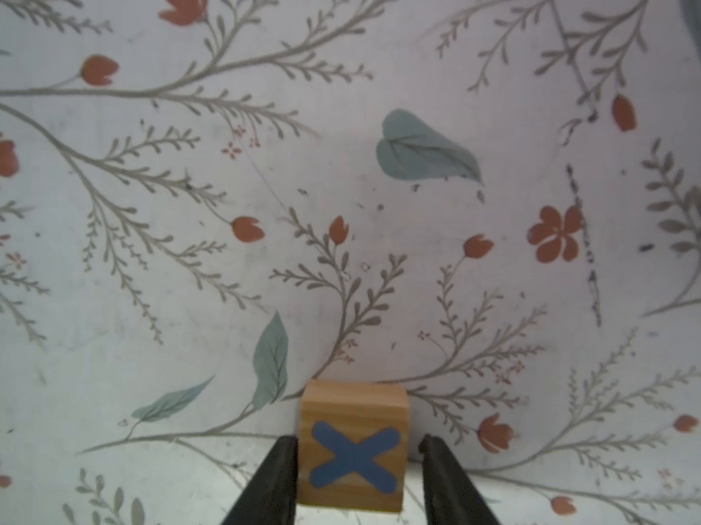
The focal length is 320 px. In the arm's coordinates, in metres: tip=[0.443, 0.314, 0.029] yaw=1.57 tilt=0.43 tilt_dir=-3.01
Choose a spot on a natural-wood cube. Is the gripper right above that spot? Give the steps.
Natural-wood cube: pixel (355, 417)
Spot straight below the gripper: (357, 456)
Error right in the picture ≈ 0.000 m
Error up in the picture ≈ 0.015 m
Picture right, in the arm's axes = (cos(yaw), sin(yaw)) = (cos(1.57), sin(1.57)) = (0.001, 1.000)
Picture up, in the arm's axes = (-sin(yaw), cos(yaw)) = (-1.000, 0.001)
Move = error right × picture right + error up × picture up = 0.000 × (0.001, 1.000) + 0.015 × (-1.000, 0.001) = (-0.015, 0.000) m
Goal = tip + move = (0.443, 0.314) + (-0.015, 0.000) = (0.428, 0.314) m
Length of the move = √((-0.015)² + 0.000²) = 0.015 m
Lined up (within 0.02 m)? 0.015 < 0.02, so yes
